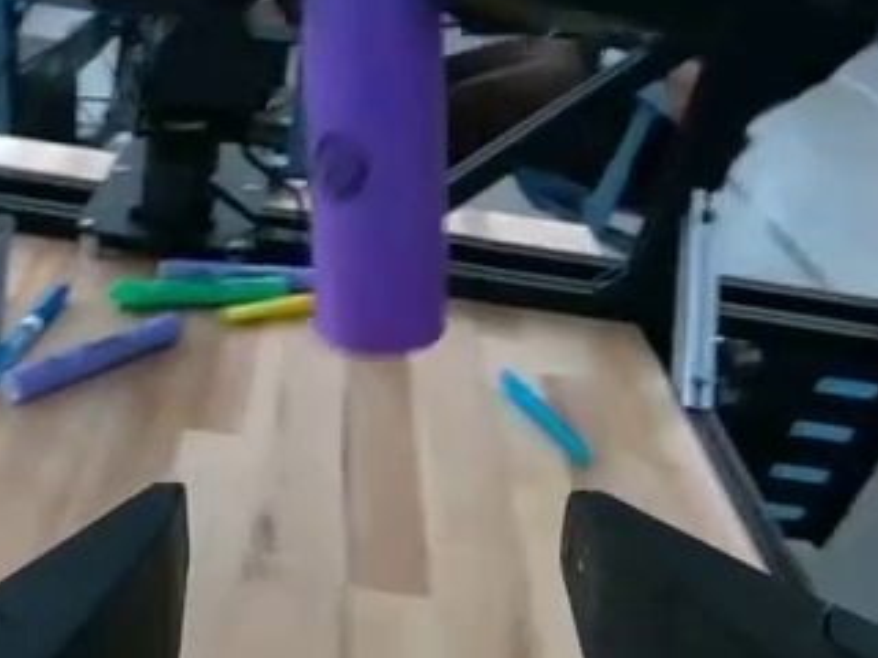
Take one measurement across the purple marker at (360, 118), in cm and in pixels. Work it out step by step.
Physical size ≈ 1.7 cm
Edges: (306, 119), (446, 117)
Size in the image = sqrt((446 - 306)^2 + (119 - 117)^2) = 140 px
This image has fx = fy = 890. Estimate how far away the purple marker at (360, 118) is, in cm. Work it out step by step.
Distance from the camera = focal length * physical size / size in the image = 890 * 1.7 / 140 = 10.8 cm
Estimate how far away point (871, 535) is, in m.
1.930
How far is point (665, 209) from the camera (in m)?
0.639
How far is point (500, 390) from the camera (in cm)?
57.9
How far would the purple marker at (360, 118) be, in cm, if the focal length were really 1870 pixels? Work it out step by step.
Distance from the camera = focal length * physical size / size in the image = 1870 * 1.7 / 140 = 22.7 cm
